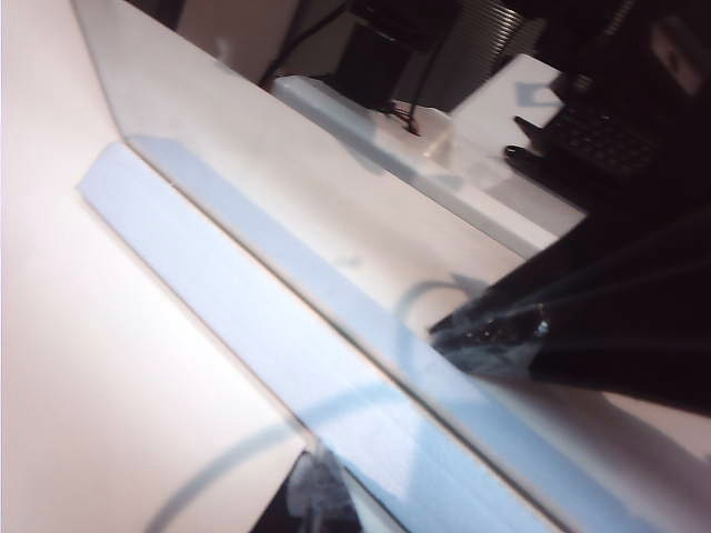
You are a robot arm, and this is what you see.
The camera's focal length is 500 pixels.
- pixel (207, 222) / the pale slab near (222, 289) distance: 1.8 cm
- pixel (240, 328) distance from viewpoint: 11.3 cm
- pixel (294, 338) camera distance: 10.9 cm
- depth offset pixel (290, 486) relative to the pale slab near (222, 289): -3.2 cm
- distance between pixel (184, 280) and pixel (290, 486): 5.7 cm
